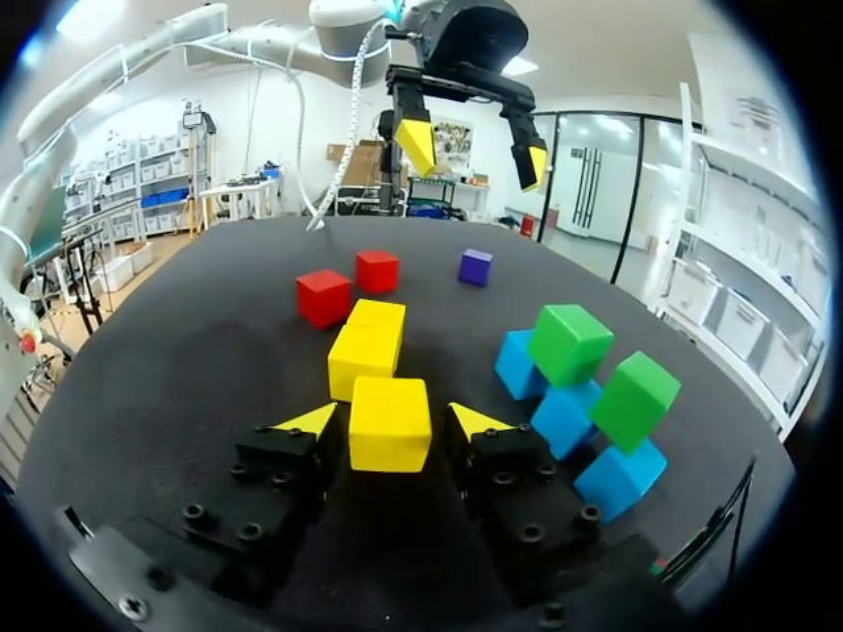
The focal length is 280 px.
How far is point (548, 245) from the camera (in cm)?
401.1
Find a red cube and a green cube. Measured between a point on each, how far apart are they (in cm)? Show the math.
Red cube: at (378, 269), depth ≈ 24.4 cm
Green cube: at (569, 342), depth ≈ 10.6 cm
Gap in the image plane ≈ 10.6 cm
Depth gap = 24.4 - 10.6 = 13.8 cm
Straight-line distance = √(gap in the image plane² + depth gap²) = √(10.6² + 13.8²) = 17.4 cm
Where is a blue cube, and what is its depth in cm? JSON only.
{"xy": [607, 474], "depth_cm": 7.5}
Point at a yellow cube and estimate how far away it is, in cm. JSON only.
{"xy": [390, 433], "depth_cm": 9.0}
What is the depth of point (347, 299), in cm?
20.1
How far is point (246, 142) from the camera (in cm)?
306.8
